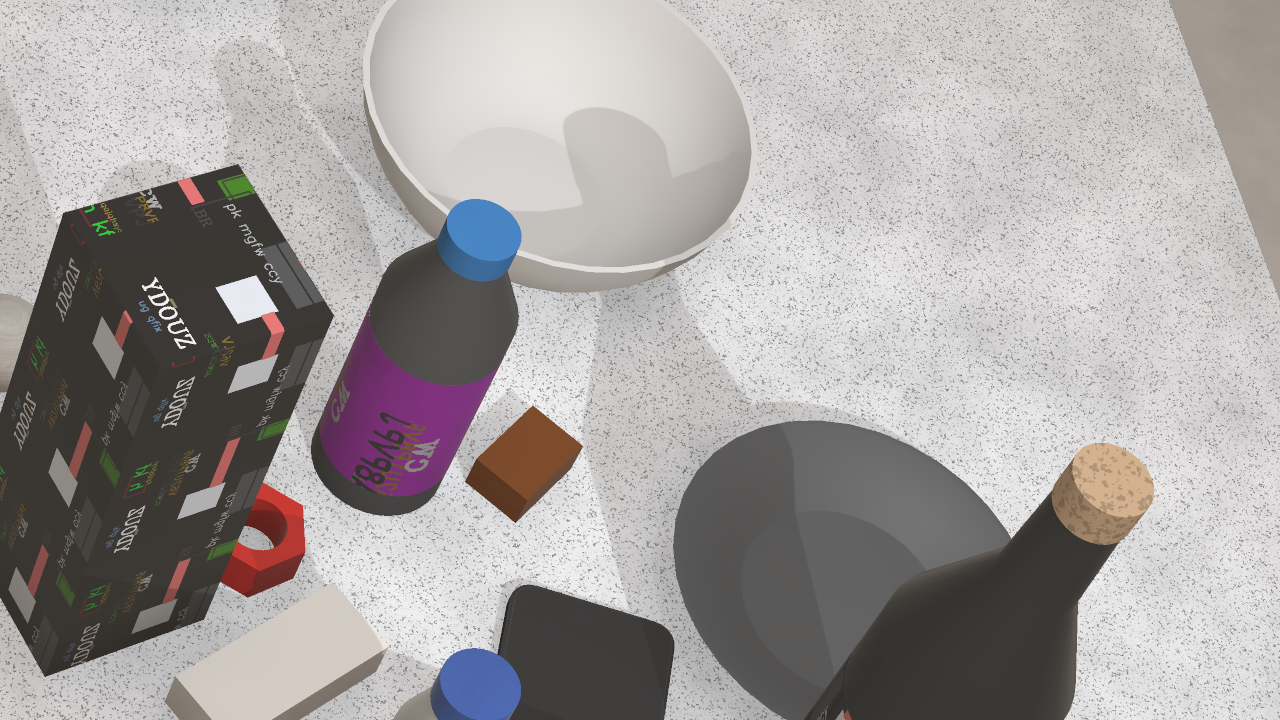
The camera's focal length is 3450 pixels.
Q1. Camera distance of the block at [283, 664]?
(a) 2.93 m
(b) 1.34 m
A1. b

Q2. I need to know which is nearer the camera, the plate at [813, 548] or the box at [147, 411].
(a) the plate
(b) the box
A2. b

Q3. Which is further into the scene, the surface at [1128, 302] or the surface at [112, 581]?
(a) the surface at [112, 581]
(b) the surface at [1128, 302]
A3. b

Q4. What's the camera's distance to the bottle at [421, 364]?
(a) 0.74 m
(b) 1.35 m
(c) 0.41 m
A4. b

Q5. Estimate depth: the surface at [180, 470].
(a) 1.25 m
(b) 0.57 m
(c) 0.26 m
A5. a

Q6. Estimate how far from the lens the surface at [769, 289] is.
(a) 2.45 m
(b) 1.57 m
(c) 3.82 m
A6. b

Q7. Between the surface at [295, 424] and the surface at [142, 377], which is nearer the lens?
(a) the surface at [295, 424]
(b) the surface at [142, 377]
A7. b

